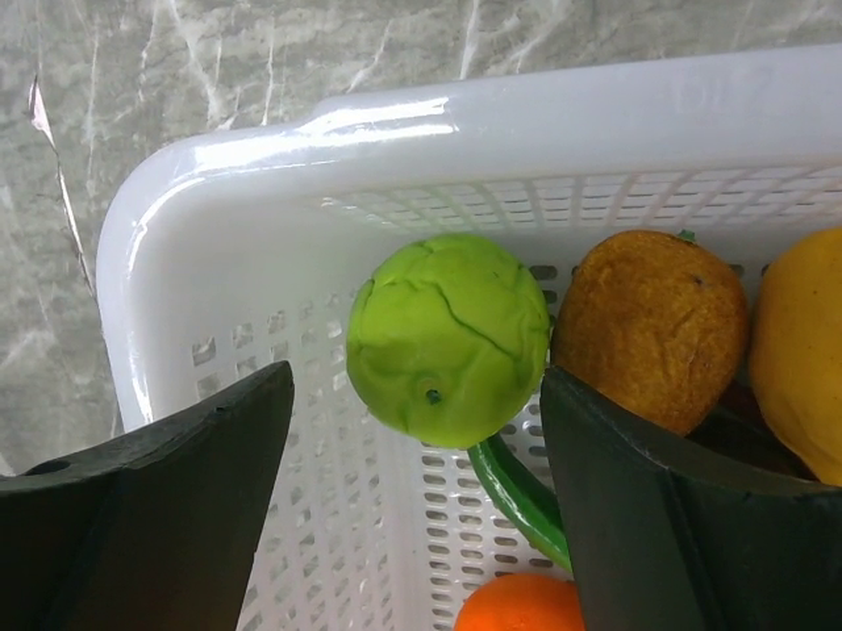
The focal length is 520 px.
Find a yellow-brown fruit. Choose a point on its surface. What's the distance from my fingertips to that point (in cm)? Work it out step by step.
Where the fingertips would meet: at (412, 377), depth: about 14.9 cm
Yellow-brown fruit: at (653, 316), depth: about 14.8 cm
Ahead = object depth - fingertip depth = 14.8 - 14.9 = -0.1 cm
Right of the fingertips: about 6.9 cm
Down from the fingertips: about -1.7 cm
Distance = sqrt(ahead^2 + right^2 + down^2) = sqrt((-0.1)^2 + 6.9^2 + (-1.7)^2) = 7.1 cm
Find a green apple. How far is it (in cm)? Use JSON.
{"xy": [449, 327], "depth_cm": 14.0}
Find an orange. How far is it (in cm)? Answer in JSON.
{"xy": [519, 601], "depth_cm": 20.4}
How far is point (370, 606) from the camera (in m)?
0.226
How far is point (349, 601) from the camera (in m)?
0.212
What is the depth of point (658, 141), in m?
0.086
